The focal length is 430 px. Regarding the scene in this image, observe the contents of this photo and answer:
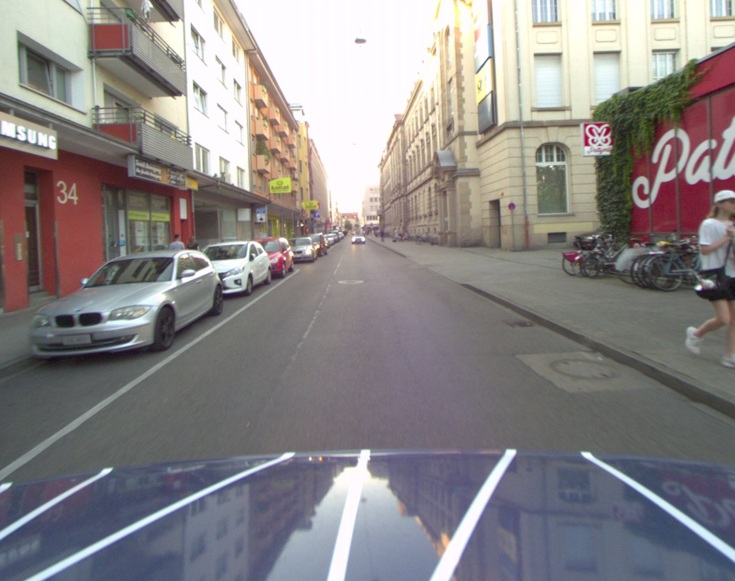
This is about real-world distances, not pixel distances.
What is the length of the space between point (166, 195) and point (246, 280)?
26.3 feet

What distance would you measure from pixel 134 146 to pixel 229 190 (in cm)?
988

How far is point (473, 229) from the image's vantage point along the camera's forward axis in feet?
96.6

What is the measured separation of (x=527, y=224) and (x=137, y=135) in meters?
19.5

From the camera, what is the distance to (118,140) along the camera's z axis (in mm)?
11662

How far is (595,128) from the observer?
12.3 m

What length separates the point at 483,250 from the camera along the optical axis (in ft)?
87.1

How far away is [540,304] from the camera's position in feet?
29.1

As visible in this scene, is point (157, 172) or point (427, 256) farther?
point (427, 256)

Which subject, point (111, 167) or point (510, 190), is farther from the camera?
point (510, 190)

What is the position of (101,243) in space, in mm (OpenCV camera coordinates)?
(-7830, -1407, 12561)

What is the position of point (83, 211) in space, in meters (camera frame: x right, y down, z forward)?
(-7.80, -2.19, 11.60)

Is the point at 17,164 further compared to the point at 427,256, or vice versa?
the point at 427,256

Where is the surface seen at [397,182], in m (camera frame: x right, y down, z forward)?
(5.01, -18.63, 71.90)

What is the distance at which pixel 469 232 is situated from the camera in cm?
2943

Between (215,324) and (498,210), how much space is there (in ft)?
75.4

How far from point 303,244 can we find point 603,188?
56.1ft

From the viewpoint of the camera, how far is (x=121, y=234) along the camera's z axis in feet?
46.3

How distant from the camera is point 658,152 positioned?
36.1 feet

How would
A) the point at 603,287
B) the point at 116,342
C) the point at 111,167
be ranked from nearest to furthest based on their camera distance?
the point at 116,342 < the point at 603,287 < the point at 111,167

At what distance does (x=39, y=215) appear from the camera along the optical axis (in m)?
10.4

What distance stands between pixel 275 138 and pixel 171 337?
116 feet

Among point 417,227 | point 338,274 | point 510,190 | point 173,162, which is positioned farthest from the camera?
point 417,227
